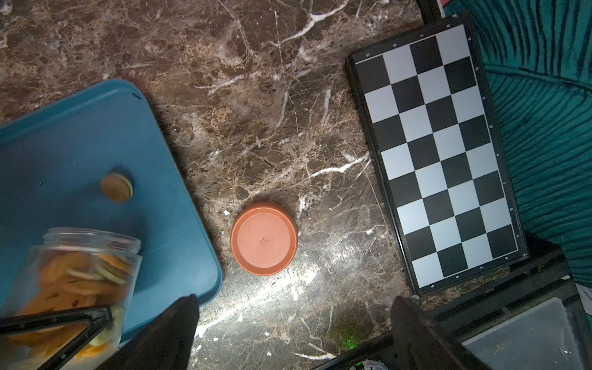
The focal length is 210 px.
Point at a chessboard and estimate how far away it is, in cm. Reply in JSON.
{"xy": [432, 153], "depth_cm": 23.7}
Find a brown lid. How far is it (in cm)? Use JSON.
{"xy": [263, 239], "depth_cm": 24.7}
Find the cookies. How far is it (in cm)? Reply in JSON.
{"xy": [73, 281], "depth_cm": 17.3}
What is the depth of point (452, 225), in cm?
24.3
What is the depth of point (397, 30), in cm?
25.6
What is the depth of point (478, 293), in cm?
28.0
